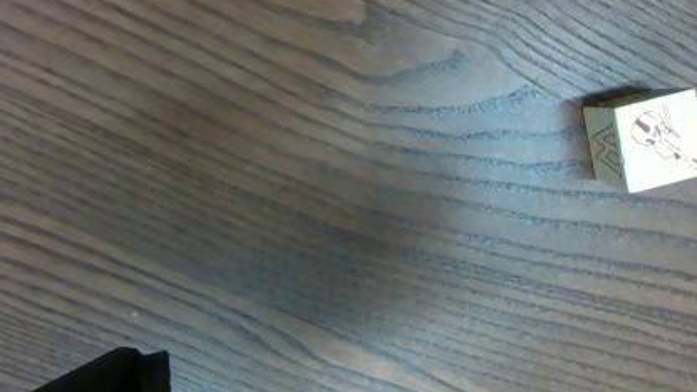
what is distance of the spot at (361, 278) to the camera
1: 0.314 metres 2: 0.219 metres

2: 0.219 metres

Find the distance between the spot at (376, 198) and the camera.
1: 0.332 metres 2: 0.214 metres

2: 0.214 metres

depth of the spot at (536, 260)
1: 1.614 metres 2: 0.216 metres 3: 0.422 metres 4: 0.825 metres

2: 0.216 metres

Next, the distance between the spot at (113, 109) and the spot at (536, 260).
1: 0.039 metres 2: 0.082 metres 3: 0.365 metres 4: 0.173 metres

4: 0.173 metres

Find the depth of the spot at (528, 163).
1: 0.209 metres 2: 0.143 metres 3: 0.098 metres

1: 0.209 metres

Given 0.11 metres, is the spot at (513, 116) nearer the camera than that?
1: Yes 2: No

2: No

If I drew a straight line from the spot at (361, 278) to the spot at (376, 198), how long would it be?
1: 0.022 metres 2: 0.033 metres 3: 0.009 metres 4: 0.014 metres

2: 0.033 metres

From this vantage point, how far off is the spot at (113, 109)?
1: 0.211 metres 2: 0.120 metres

1: 0.211 metres

